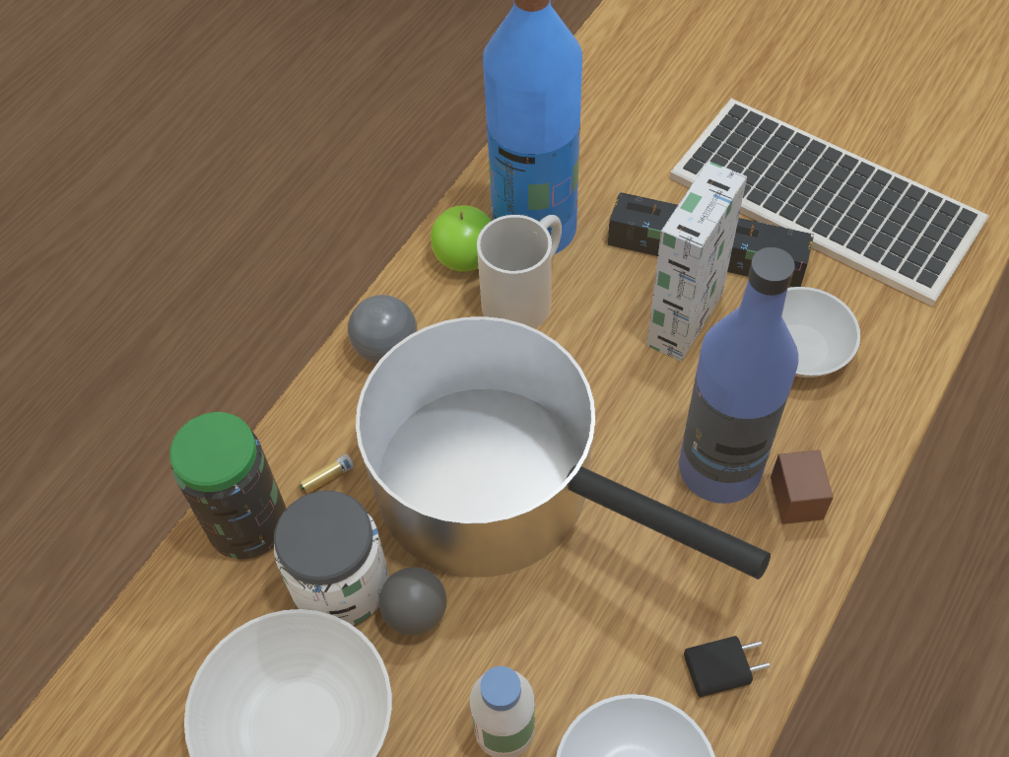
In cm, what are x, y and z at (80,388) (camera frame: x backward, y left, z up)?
(-217.1, 76.4, -1.9)

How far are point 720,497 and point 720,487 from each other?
0.019 meters

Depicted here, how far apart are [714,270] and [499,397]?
0.234m

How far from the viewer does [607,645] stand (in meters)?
1.017

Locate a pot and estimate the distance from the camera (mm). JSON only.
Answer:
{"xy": [498, 452], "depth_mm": 1114}

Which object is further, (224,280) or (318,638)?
(224,280)

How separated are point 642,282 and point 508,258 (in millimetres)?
139

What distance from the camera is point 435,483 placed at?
3.604ft

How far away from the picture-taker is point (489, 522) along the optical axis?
95.5 centimetres

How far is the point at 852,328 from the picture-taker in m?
1.147

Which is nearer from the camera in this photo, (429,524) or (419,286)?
(429,524)

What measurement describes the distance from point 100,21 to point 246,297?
87.5 centimetres

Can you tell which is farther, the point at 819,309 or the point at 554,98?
the point at 819,309

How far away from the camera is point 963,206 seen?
124.1 centimetres

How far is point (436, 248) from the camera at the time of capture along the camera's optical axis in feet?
3.940

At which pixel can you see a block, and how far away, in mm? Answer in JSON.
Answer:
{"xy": [801, 487], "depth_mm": 1040}

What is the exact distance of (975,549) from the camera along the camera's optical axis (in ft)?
6.418

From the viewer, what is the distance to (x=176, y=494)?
2.051m

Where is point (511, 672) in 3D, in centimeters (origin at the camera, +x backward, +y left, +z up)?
(-89.4, -0.5, -21.8)
